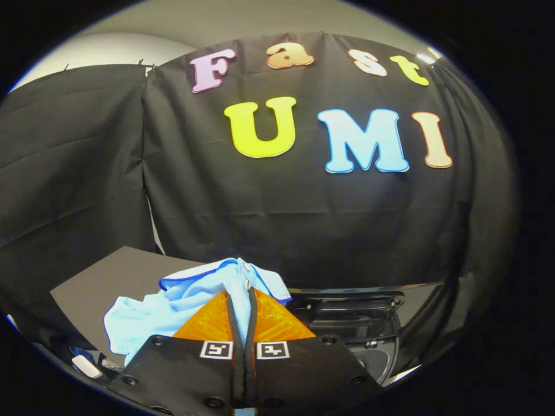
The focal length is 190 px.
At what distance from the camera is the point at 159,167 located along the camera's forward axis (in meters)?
0.787

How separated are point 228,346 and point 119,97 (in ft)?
3.961

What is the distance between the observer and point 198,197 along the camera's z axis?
859mm

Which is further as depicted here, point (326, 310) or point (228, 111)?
point (228, 111)

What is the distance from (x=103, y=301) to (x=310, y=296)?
14.98 inches

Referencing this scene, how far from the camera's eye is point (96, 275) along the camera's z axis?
252 mm

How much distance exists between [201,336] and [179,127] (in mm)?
982

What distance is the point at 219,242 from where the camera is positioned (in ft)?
3.054

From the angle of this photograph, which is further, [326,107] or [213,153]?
[213,153]

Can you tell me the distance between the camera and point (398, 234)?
2.390 feet

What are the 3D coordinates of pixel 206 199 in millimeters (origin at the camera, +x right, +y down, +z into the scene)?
(-339, -49, 866)

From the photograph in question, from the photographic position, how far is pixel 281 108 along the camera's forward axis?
72.5 cm

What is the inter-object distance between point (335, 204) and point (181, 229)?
763mm

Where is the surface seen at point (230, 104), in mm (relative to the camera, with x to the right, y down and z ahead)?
(-199, -566, 752)

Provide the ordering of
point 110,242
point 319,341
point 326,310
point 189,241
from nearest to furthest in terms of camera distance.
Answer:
point 319,341 → point 326,310 → point 110,242 → point 189,241

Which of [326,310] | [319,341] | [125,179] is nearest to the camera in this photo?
[319,341]

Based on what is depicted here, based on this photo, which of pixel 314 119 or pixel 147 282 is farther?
pixel 314 119

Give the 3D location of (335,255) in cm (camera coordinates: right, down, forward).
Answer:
(27.4, 24.3, 82.2)

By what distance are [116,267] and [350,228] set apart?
842 mm

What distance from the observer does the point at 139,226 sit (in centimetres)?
76.7

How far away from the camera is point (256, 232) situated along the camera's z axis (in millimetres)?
895

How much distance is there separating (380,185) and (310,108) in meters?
0.467

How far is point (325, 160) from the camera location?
2.434 ft
